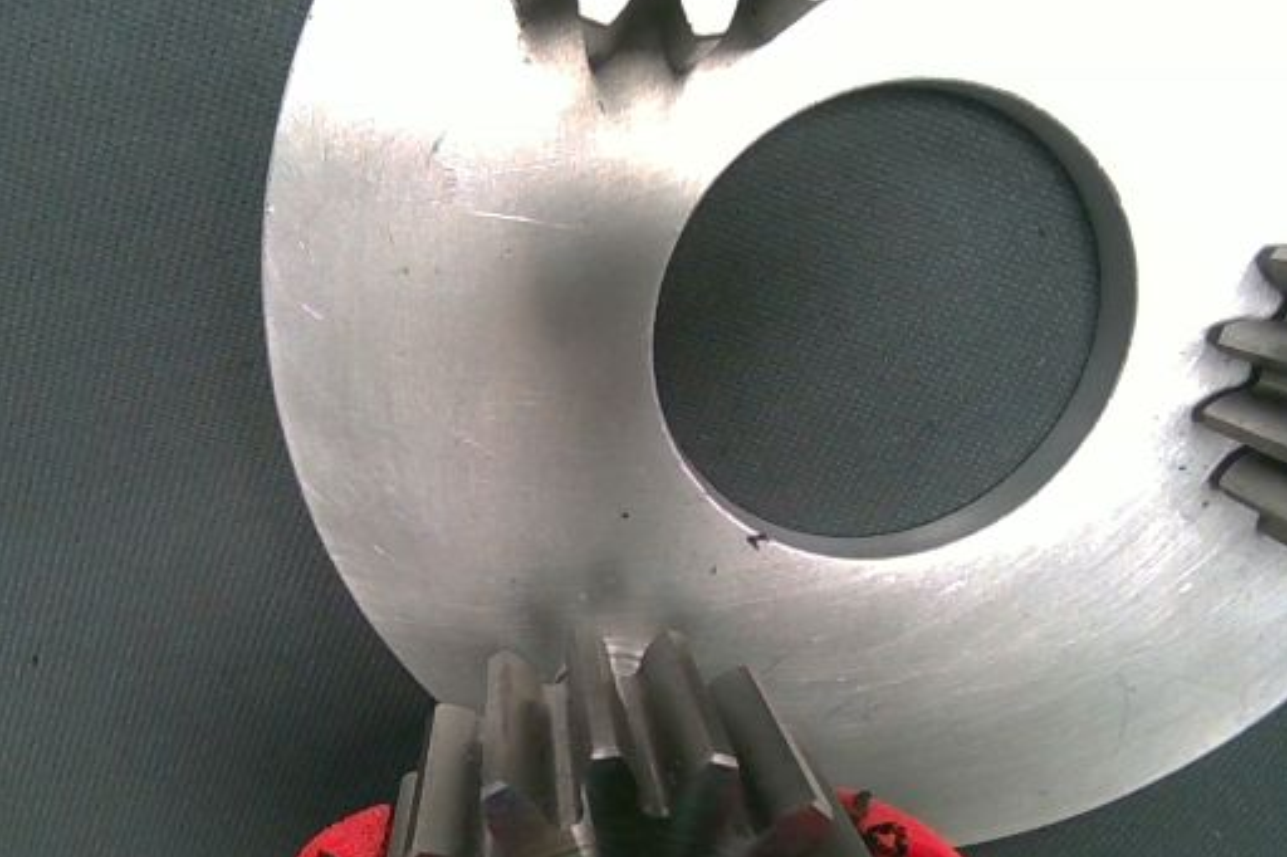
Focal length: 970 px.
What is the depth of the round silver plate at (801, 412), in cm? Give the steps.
Actual size ≈ 10.3 cm
Endpoints: (280, 412), (1217, 412)
Size in pixels = 1217 − 280 = 937 px
Depth = focal length × actual size ÷ size in pixels = 970 × 10.3 ÷ 937 = 10.7 cm
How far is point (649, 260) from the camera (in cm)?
10.3
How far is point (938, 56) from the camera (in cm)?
9.4
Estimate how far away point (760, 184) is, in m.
0.10
